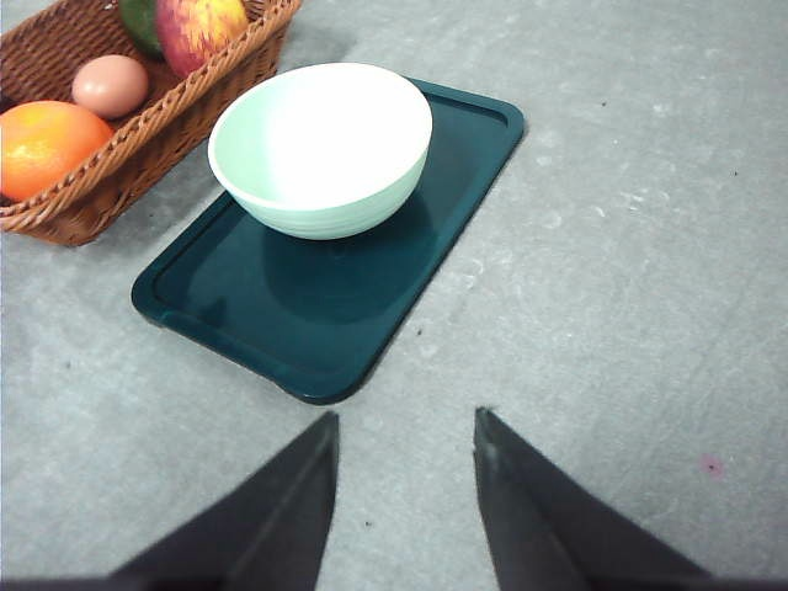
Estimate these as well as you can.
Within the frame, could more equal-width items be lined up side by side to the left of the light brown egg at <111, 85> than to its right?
no
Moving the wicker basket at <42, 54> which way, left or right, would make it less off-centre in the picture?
right
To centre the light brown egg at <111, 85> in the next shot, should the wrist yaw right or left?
left
